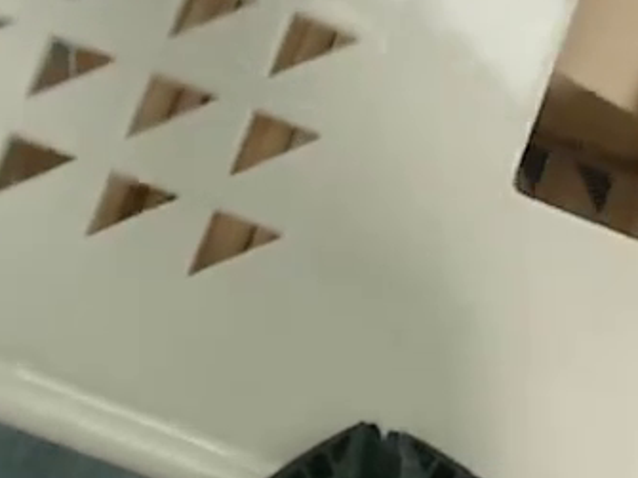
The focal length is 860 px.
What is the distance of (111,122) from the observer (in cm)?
15.1

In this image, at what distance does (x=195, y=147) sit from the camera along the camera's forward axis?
0.148 m

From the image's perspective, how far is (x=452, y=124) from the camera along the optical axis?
0.146 metres

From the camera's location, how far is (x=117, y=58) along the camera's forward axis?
153mm

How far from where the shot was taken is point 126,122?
0.150m

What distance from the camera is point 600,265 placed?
0.140 meters
